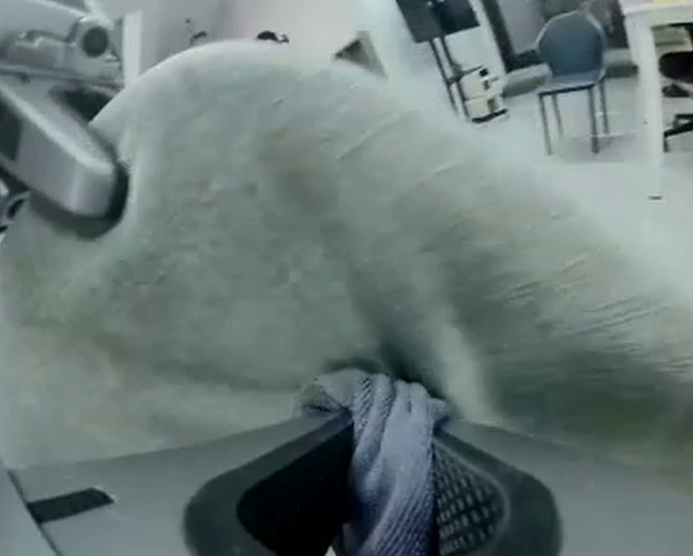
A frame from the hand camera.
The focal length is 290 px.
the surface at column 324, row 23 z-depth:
2.31 m
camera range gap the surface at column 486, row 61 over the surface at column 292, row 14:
0.71 m
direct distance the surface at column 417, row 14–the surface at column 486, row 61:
2.08 m
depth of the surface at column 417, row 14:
1.82 m
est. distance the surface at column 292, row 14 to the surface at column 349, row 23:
0.83 m
